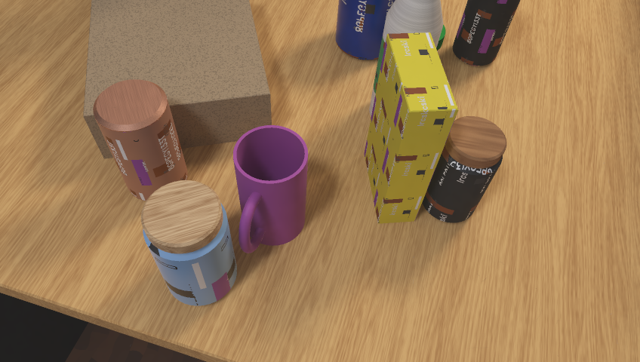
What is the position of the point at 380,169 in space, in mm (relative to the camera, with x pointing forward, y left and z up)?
(510, -61, 12)

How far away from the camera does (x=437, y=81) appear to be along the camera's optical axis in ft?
1.36

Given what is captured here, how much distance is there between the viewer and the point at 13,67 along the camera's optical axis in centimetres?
64.6

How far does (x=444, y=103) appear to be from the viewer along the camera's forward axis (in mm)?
400

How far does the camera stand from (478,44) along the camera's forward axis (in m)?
0.66

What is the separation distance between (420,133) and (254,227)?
7.38 inches

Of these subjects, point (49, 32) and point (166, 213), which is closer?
point (166, 213)

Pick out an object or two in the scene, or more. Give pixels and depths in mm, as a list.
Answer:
- can [140,135]: 449 mm
- box [183,62]: 562 mm
- jar [190,241]: 379 mm

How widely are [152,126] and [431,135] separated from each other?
0.811 ft

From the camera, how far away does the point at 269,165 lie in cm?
50.7

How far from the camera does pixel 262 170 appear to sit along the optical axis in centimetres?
51.0

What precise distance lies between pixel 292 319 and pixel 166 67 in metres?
0.31

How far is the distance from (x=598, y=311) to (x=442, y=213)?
0.18m

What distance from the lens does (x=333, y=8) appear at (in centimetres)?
75.2

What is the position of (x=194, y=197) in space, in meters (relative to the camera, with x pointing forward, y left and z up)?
(0.402, 0.101, -0.014)

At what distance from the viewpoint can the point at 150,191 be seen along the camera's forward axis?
1.699ft

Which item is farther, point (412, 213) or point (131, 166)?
point (412, 213)

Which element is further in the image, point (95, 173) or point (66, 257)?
point (95, 173)
